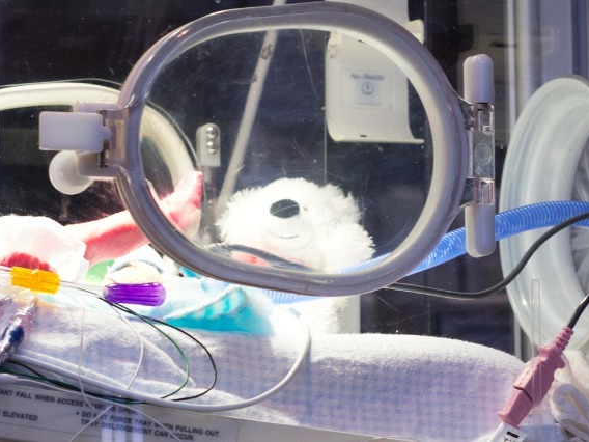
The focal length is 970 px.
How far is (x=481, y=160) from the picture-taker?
0.78 metres

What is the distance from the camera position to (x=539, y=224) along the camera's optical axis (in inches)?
33.7

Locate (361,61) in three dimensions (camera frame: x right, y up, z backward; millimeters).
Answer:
(57, 134, -815)

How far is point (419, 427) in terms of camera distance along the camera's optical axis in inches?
30.2

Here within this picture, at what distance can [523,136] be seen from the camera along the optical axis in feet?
2.90

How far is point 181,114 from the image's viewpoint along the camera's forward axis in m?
0.78

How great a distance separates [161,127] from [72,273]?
0.53ft

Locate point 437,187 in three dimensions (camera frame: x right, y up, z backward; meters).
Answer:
(0.12, 0.03, -0.78)

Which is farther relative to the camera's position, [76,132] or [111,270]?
[111,270]

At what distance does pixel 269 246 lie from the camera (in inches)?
31.4

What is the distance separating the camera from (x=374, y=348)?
30.8 inches

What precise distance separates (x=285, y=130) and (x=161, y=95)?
0.12 meters

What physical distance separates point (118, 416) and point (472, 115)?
36 cm

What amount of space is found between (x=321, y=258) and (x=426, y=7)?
0.24 meters

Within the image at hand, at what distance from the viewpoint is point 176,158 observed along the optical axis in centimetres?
77

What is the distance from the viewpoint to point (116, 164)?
0.72m

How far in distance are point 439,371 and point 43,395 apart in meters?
0.31

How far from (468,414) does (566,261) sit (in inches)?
8.3

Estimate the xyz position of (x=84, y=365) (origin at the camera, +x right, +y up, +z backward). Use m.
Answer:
(-0.16, -0.11, -0.76)
